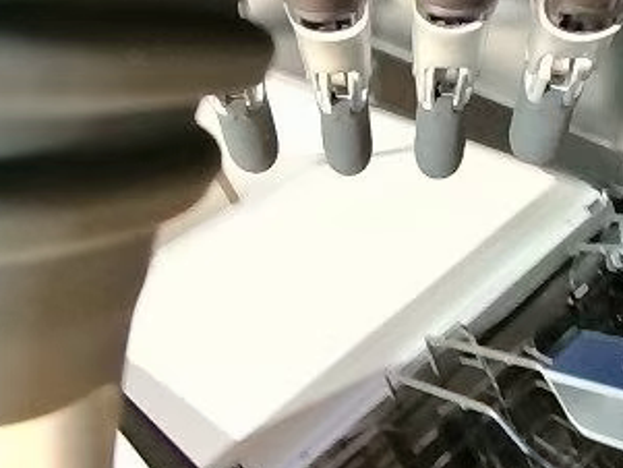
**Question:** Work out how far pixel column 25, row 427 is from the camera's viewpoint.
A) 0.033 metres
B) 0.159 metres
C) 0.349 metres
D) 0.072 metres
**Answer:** D

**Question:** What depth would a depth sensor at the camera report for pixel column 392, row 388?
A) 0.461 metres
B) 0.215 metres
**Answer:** A

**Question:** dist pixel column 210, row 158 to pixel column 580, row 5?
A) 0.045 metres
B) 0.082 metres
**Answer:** B

